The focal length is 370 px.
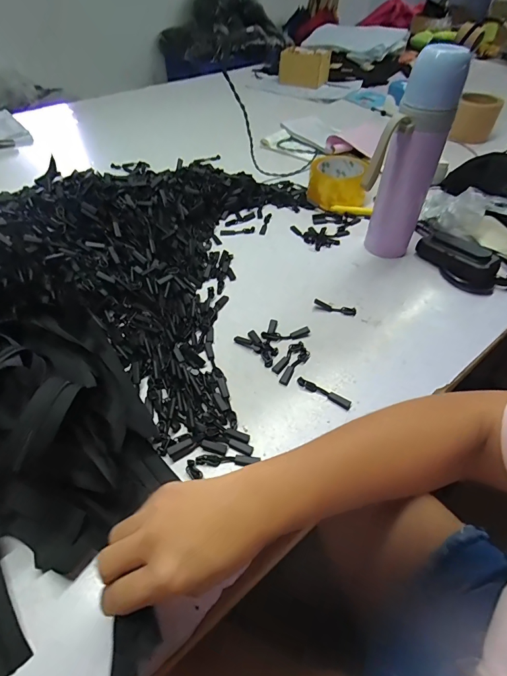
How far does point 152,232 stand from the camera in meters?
0.539

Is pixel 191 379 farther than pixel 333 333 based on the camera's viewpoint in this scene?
No

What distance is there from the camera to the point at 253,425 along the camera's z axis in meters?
0.363

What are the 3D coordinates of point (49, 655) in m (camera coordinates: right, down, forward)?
(-0.138, 0.215, 0.249)

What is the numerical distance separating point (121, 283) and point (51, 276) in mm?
85

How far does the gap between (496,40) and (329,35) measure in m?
0.690

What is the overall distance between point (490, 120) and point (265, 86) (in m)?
0.675

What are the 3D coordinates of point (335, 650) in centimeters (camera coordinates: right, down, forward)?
(8.1, 30.9, 36.2)

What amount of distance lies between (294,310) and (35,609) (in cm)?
37.5

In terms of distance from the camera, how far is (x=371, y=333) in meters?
0.449

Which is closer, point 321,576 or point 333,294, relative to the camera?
point 321,576

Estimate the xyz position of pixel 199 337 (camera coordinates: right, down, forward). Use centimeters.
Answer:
(-6.5, 0.0, 43.7)

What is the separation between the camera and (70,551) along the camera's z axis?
281 millimetres

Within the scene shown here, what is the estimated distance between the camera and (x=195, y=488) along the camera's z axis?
25.2cm

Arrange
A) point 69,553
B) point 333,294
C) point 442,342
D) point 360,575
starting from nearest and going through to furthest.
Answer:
point 69,553 < point 360,575 < point 442,342 < point 333,294

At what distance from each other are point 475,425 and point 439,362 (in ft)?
0.536

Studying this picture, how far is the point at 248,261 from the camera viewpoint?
53.9 centimetres

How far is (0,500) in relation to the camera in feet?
0.956

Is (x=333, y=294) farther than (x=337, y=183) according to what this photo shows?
No

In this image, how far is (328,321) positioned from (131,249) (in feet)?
0.913

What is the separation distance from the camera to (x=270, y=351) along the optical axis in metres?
0.419

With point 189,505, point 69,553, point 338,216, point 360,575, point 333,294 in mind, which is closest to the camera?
point 189,505

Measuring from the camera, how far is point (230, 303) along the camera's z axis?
0.481 meters
